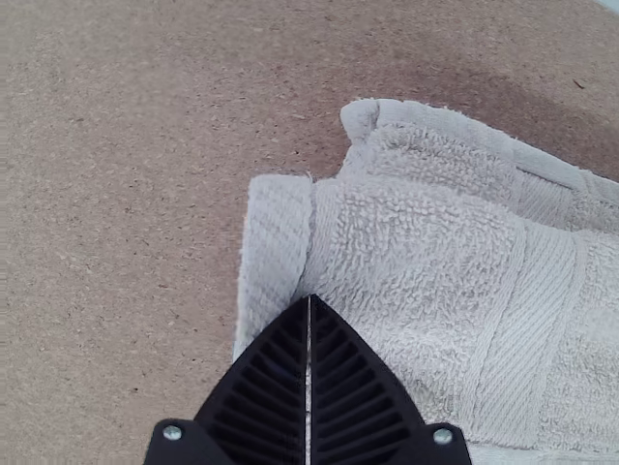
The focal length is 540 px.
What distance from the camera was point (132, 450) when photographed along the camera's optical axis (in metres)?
0.17

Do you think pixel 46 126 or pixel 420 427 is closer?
pixel 420 427

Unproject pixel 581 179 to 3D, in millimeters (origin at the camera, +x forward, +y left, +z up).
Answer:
(179, -101, 25)

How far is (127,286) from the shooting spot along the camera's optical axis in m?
0.17

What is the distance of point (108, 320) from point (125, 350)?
0.01 meters

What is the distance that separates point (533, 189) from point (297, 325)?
9.9 cm

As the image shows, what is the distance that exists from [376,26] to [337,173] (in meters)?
0.06

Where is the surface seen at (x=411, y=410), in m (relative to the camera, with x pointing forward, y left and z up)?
(0.102, -0.019, -0.034)

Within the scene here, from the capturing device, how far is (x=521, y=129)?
0.18 meters

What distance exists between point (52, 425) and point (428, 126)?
0.17m

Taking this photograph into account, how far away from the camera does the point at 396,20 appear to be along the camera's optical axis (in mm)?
183

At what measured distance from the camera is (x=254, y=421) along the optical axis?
0.11m

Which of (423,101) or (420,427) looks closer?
(420,427)

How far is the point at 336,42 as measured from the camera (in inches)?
7.13

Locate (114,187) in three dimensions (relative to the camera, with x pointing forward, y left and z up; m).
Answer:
(0.173, 0.070, 0.020)

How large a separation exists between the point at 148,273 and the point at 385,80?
0.350ft

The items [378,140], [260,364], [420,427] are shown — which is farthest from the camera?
[378,140]

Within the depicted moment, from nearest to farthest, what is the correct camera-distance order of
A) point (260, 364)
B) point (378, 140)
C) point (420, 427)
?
point (420, 427) → point (260, 364) → point (378, 140)

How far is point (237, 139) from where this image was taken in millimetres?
177

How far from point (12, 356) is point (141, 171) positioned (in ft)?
0.29

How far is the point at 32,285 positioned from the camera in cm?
16.9

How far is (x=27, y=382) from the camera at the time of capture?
0.17 m

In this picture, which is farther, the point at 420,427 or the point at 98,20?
the point at 98,20
